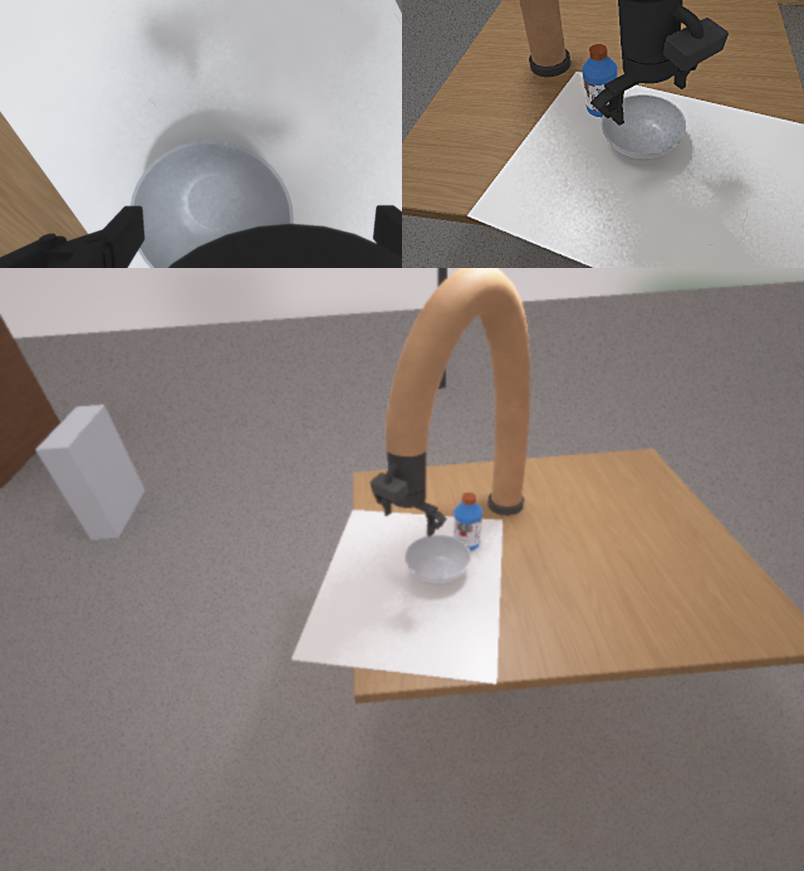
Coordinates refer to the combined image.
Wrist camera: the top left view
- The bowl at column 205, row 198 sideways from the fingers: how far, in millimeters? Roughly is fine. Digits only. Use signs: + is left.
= +41
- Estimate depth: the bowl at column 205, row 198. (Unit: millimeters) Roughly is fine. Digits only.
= 257
